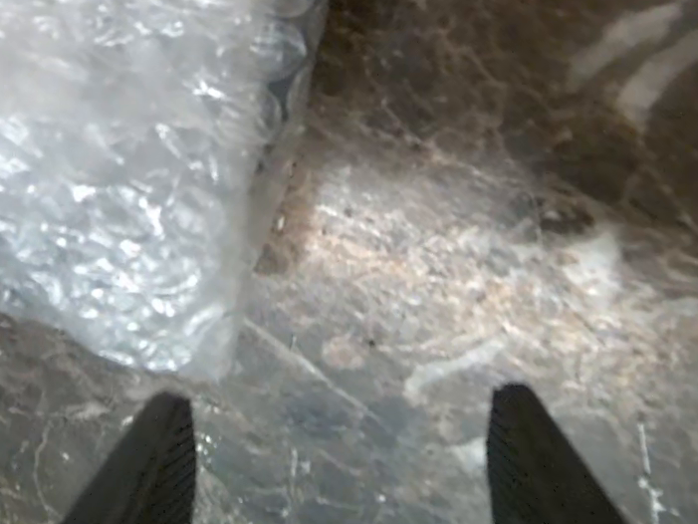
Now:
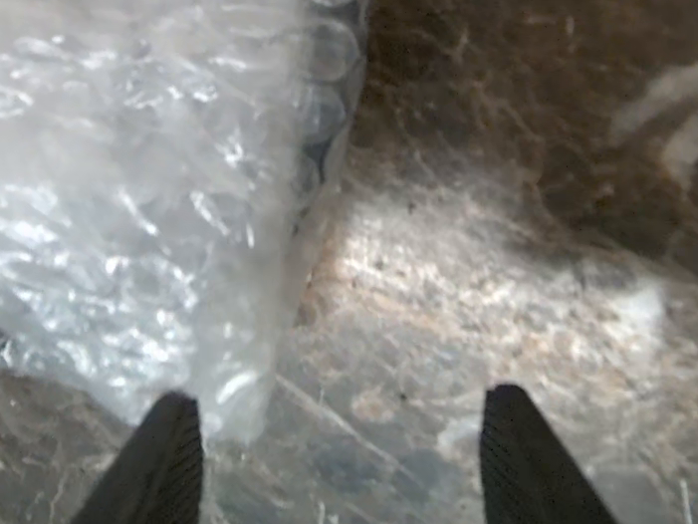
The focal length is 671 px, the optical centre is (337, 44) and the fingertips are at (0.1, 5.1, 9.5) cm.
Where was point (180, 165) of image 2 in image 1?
[149, 103]
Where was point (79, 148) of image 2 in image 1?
[53, 87]
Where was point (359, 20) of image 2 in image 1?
out of view
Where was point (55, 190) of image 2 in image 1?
[26, 121]
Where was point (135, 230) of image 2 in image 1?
[105, 163]
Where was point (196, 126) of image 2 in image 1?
[164, 63]
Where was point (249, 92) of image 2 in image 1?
[213, 28]
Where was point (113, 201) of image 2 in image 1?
[84, 136]
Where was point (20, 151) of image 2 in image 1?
out of view
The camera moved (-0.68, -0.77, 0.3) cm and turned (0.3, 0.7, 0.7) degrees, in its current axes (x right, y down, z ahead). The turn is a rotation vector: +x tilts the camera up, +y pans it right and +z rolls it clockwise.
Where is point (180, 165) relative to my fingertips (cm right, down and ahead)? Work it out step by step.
Same point in image 1: (149, 103)
Lens distortion: small
Without the rotation = (149, 103) rotated by (-0.3, -0.7, -0.7) degrees = (141, 109)
Parallax in y = 109 - 165 = -56 px
Pixels from centre = 109 - 44 = 65 px
Depth = (focal length × move down - pixels from centre × move ahead) / parallax = (671 × (-0.77) - 65 × 0.3) / (-56) = (-516.67 - 19.5) / (-56) = -536.17 / (-56) = 9.6 cm
Right of the camera = (x - centre x) × depth / focal length = (180 - 337) × 9.6 / 671 = -2.2 cm
Down from the camera = (y - centre y) × depth / focal length = (165 - 44) × 9.6 / 671 = 1.7 cm
Offset = (right, down, depth) - fingertips = (-2.2, 1.7, 9.6) - (0.1, 5.1, 9.5) = (-2.3, -3.4, 0.1) cm
Between the fingers? no
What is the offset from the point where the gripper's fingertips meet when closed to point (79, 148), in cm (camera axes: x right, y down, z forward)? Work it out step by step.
Same point in image 1: (53, 87)
Lens distortion: small
Without the rotation = (53, 87) rotated by (-0.3, -0.7, -0.7) degrees = (44, 94)
Parallax in y = 94 - 148 = -54 px
Pixels from centre = 94 - 44 = 50 px
Depth = (focal length × move down - pixels from centre × move ahead) / parallax = (671 × (-0.77) - 50 × 0.3) / (-54) = (-516.67 - 15) / (-54) = -531.67 / (-54) = 9.8 cm
Right of the camera = (x - centre x) × depth / focal length = (79 - 337) × 9.8 / 671 = -3.8 cm
Down from the camera = (y - centre y) × depth / focal length = (148 - 44) × 9.8 / 671 = 1.5 cm
Offset = (right, down, depth) - fingertips = (-3.8, 1.5, 9.8) - (0.1, 5.1, 9.5) = (-3.9, -3.6, 0.3) cm
Between the fingers? no
